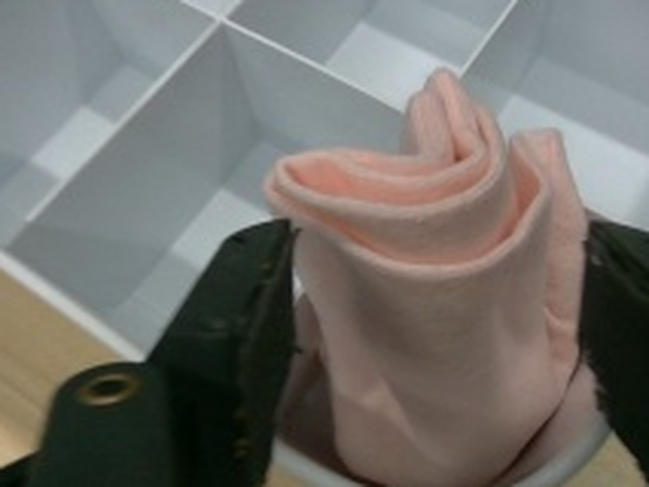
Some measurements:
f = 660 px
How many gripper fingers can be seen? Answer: Two gripper fingers can be seen.
Compared with the rolled pink cloth seen at 455,245, is the surface at 620,111 farther from the camera? Answer: yes
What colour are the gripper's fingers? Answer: Black or very dark green
Depth of the surface at 397,7 from the viewer (cm)? Answer: 24.0 centimetres
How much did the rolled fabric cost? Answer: I can't tell the fabric's price from the photo.
